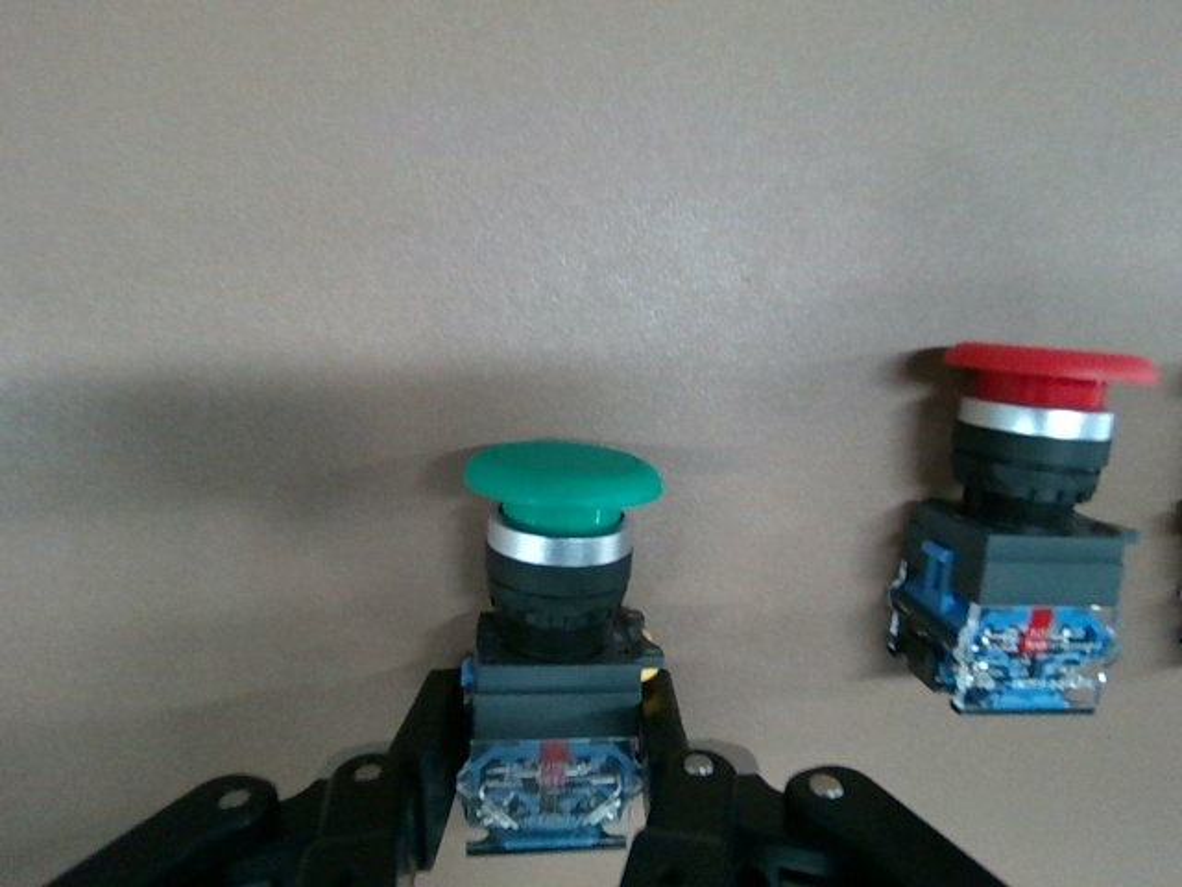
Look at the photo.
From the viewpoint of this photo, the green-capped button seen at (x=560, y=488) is 127 mm away.
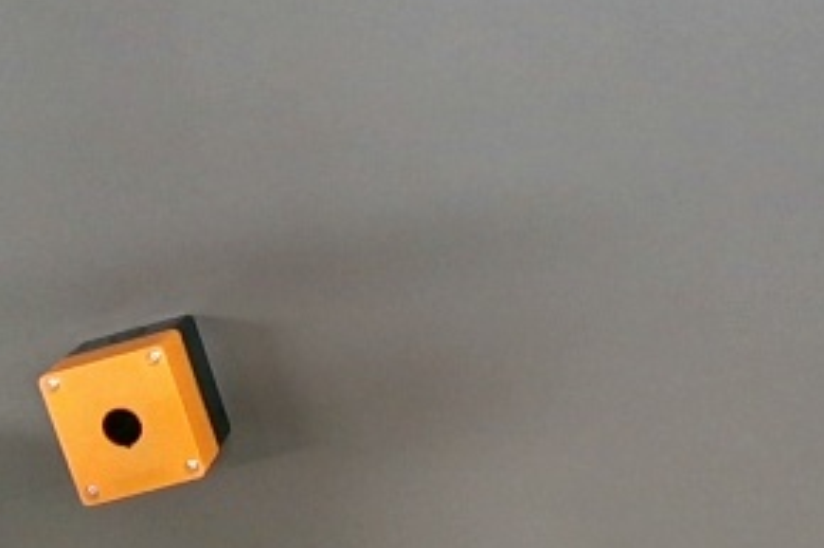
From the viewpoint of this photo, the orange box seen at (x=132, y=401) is 587 mm away.
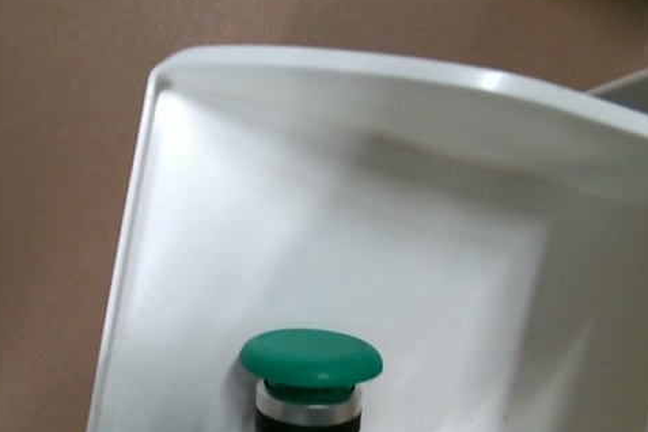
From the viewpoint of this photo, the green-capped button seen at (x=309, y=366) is 135 mm away.
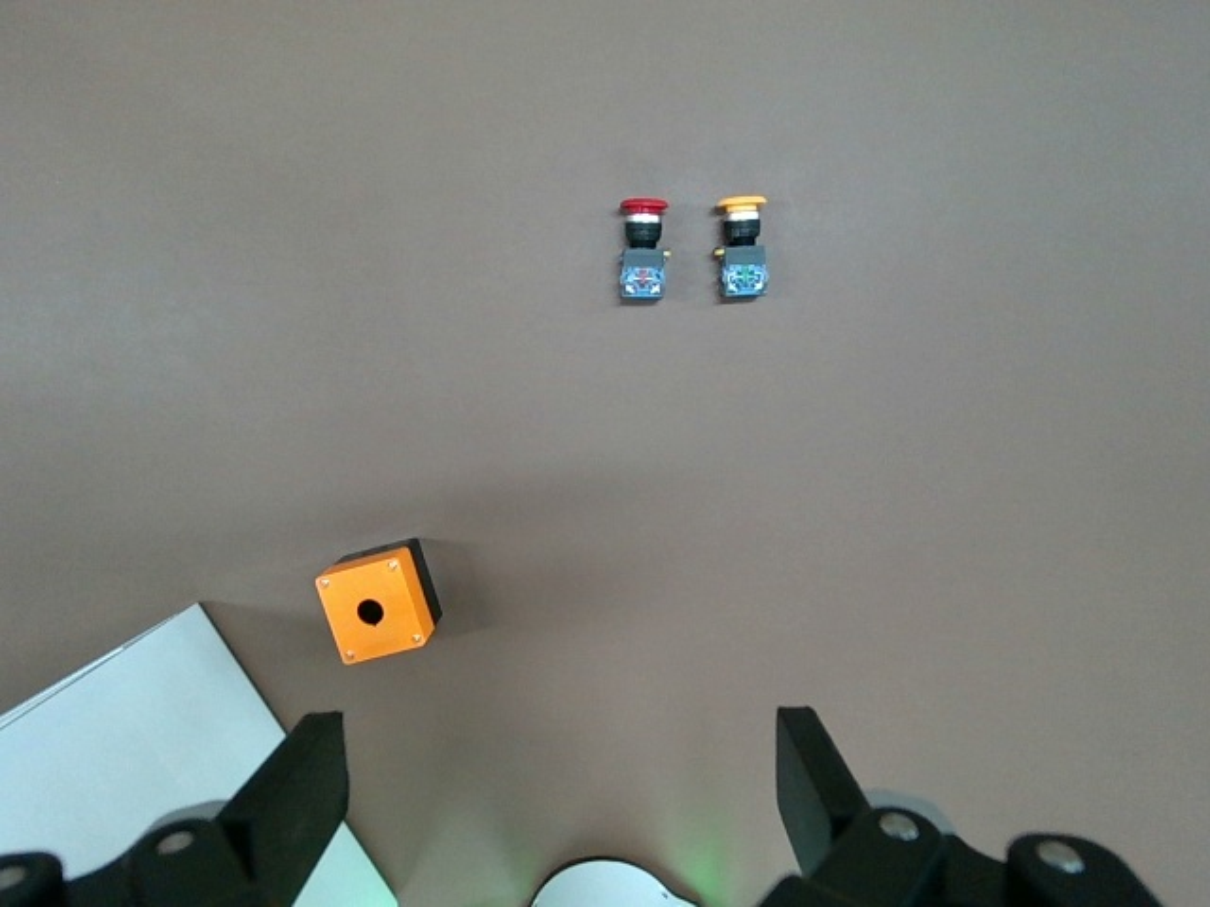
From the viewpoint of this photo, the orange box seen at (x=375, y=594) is 588 mm away.
